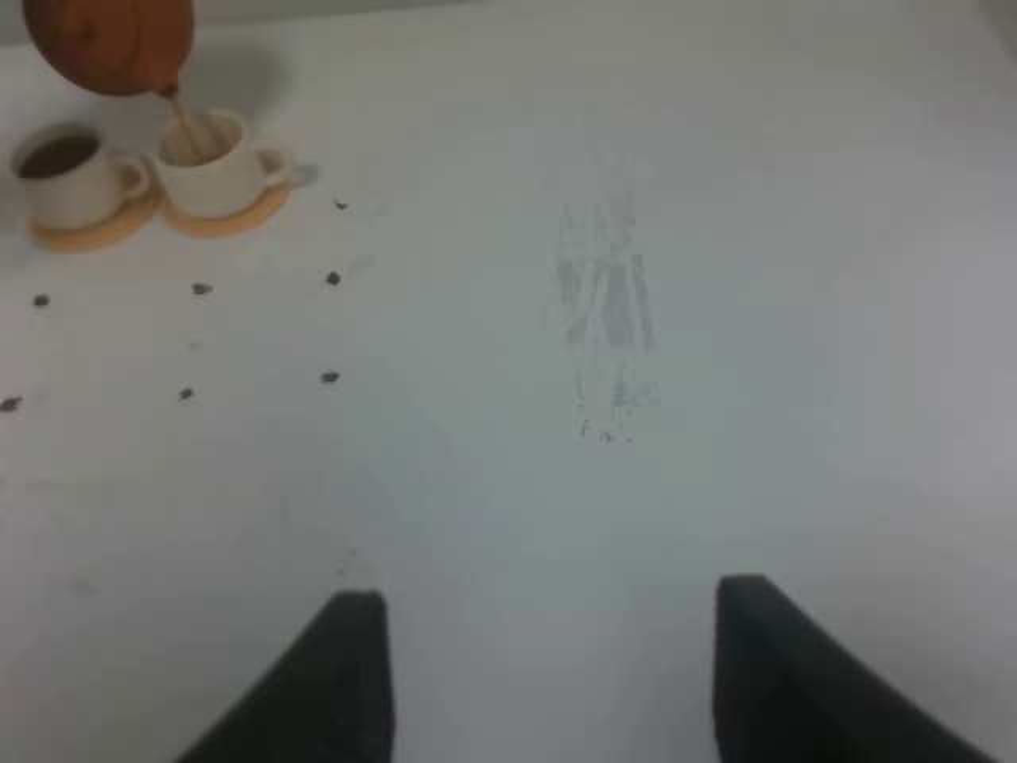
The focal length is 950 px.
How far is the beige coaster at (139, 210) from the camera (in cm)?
52.7
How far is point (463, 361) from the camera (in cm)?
47.2
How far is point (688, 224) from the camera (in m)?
0.52
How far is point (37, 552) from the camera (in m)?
0.42
